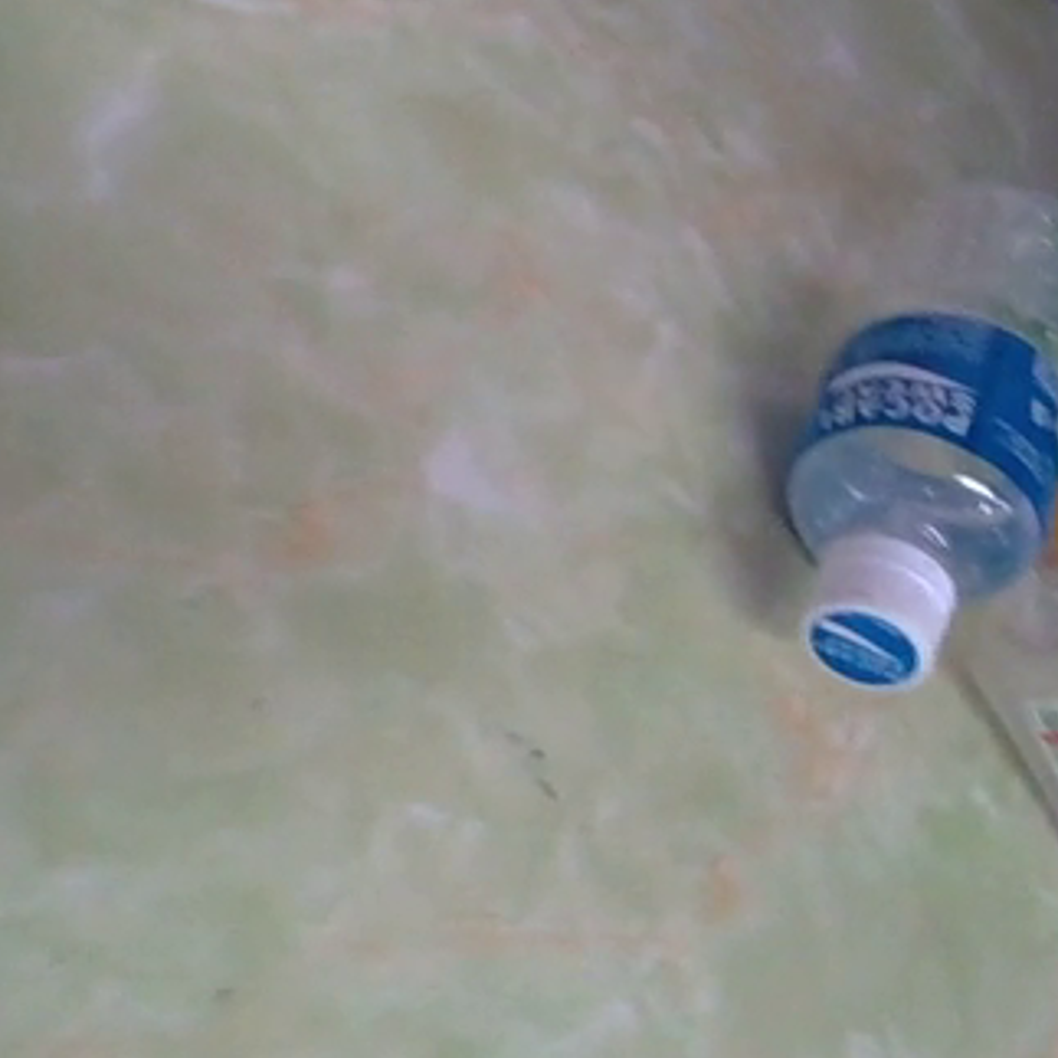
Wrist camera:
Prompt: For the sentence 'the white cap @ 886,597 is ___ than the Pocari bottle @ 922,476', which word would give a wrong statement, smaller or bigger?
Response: Bigger.

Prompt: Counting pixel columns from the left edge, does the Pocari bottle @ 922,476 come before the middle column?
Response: No.

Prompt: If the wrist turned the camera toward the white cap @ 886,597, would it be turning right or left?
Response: Right.

